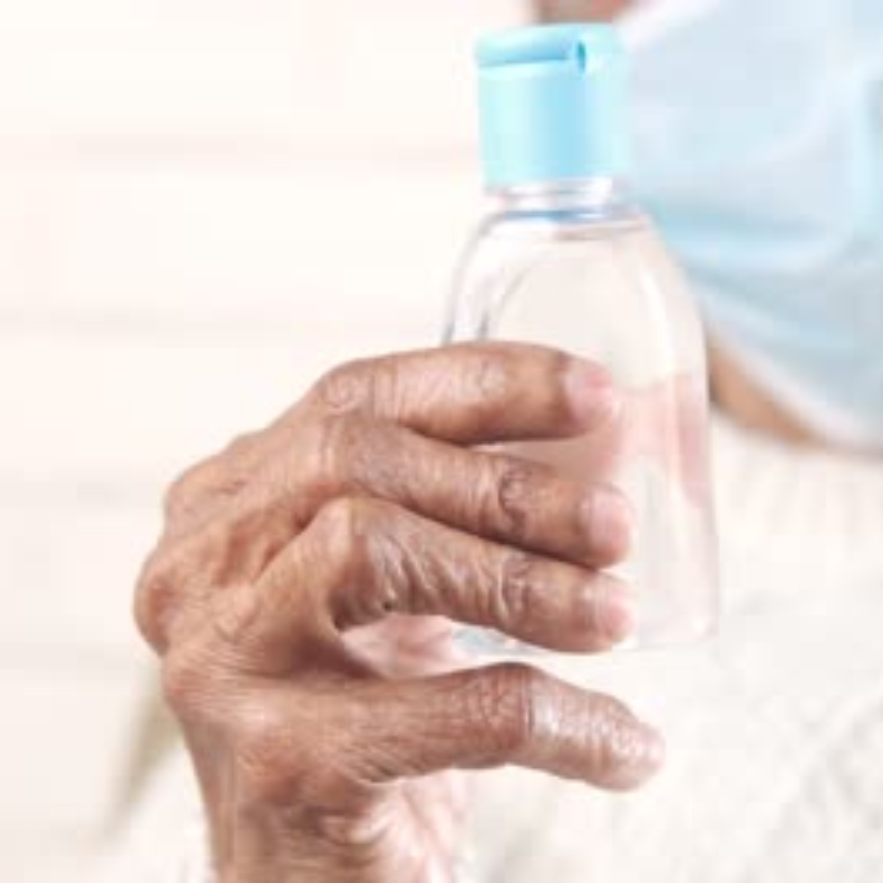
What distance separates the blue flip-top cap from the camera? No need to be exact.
The blue flip-top cap is at a depth of 639 millimeters.

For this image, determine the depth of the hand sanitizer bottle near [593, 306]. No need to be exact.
From where the picture was taken, the hand sanitizer bottle near [593, 306] is about 671 millimeters away.

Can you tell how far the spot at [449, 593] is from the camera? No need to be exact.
The spot at [449, 593] lies at roughly 647 millimeters from the camera.

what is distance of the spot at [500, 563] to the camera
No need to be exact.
Relative to the camera, the spot at [500, 563] sits at a depth of 644 millimeters.

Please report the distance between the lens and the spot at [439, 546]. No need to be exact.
In camera coordinates, the spot at [439, 546] has a depth of 651 millimeters.

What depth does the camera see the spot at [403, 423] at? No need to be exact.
Along the camera's viewing axis, the spot at [403, 423] is 668 millimeters out.

